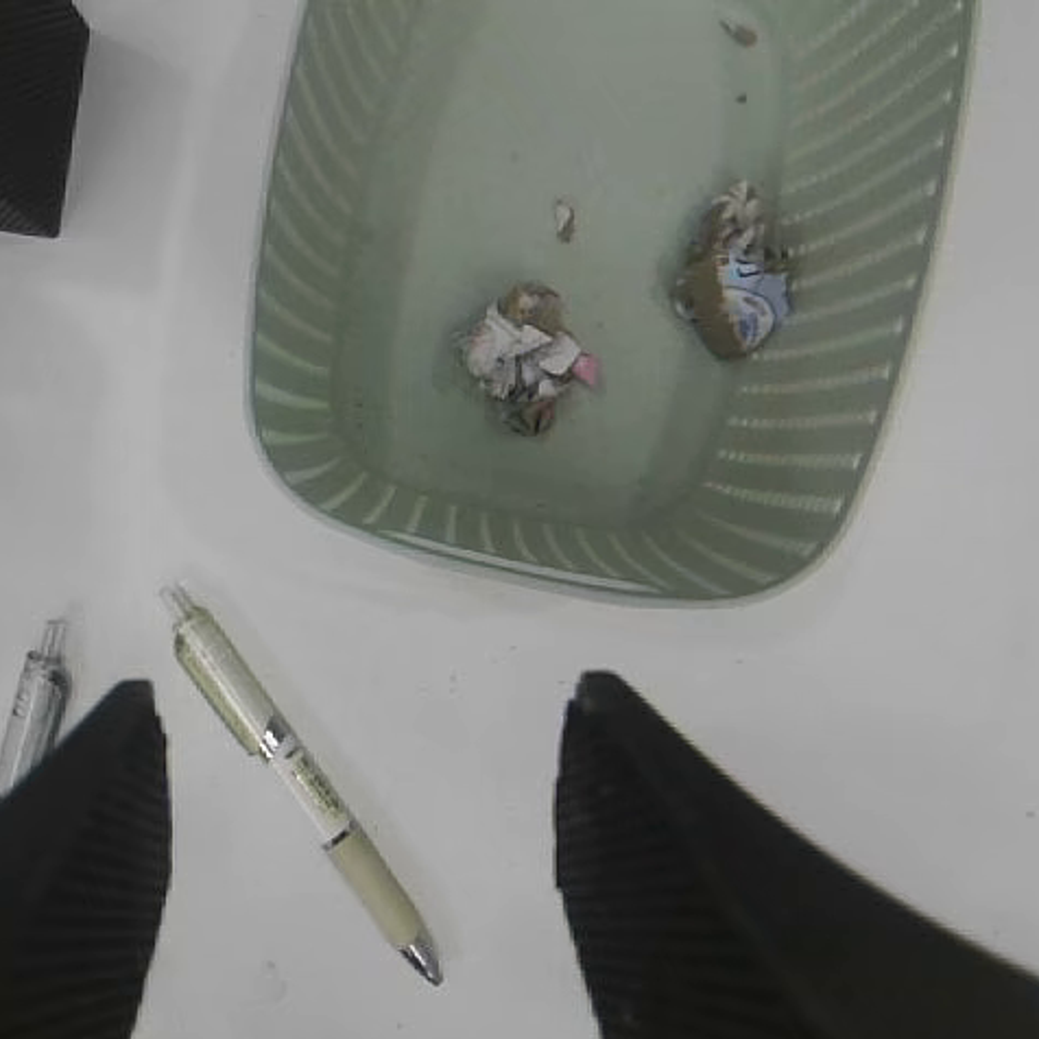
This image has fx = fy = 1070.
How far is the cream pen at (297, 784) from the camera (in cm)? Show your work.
Physical size ≈ 14.7 cm
Edges: (164, 592), (436, 983)
Size in pixels = √((436 − 164)² + (983 − 592)²) = 476 px
Distance = focal length × physical size ÷ size in pixels = 1070 × 14.7 ÷ 476 = 33.0 cm
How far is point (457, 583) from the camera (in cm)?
34.2
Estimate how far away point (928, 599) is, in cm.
33.5
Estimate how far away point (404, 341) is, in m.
0.34
